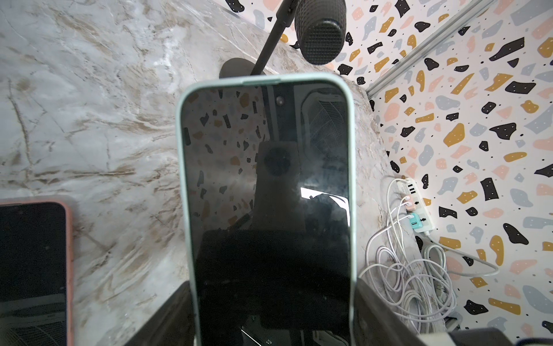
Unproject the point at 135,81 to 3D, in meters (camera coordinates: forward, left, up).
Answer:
(0.264, 0.188, 0.126)

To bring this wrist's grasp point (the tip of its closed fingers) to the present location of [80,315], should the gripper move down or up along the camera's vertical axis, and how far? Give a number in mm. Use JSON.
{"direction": "down", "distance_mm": 61}

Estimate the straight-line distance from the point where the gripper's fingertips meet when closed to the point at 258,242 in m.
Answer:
0.030

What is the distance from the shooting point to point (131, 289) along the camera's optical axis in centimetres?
19.2

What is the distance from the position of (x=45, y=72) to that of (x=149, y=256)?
221 millimetres

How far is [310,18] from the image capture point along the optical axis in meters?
0.155

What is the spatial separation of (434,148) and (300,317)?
2.358 ft

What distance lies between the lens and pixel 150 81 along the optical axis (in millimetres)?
275

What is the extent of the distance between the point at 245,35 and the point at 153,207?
397 millimetres

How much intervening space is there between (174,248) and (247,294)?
174 mm

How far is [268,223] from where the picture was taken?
0.081 meters

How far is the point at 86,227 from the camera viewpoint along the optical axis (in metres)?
0.190

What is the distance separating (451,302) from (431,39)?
0.708 metres

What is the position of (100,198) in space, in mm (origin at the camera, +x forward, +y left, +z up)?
(202, 181, -18)

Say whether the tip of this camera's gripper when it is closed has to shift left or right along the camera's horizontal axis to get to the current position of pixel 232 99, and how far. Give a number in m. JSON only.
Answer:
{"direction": "left", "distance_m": 0.017}

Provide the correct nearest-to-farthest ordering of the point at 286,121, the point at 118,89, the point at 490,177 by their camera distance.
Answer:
the point at 286,121 < the point at 118,89 < the point at 490,177

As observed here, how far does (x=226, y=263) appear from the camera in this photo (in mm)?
83

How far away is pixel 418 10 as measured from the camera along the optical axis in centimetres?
52.7

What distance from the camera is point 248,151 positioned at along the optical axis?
79mm

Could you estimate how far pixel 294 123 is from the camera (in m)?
0.078

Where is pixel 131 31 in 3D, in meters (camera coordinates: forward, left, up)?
(0.284, 0.208, 0.204)

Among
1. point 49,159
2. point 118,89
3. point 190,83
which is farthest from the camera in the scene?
point 190,83

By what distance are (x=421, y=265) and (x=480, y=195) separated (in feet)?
0.753

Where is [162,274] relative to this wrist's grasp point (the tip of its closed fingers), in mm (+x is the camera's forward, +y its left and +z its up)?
(113, 120, -45)

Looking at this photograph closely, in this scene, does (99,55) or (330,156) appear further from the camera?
(99,55)

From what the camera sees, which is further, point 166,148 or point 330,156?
point 166,148

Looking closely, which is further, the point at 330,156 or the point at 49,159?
the point at 49,159
